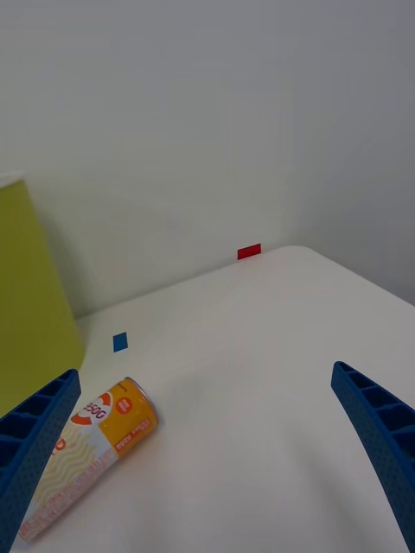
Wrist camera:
Looking through the camera, the spot at (277, 15) is about 0.437 m away.
In camera coordinates, the spot at (312, 90) has a depth of 0.496 m.
Looking at the spot at (56, 402) and the spot at (283, 288), the camera sits closer to the spot at (56, 402).
Of the spot at (362, 225) and the spot at (363, 319), the lower depth value goes to the spot at (363, 319).
The depth of the spot at (38, 63) is 0.379 m.
From the spot at (56, 402) to the spot at (312, 90) it is 0.537 m.
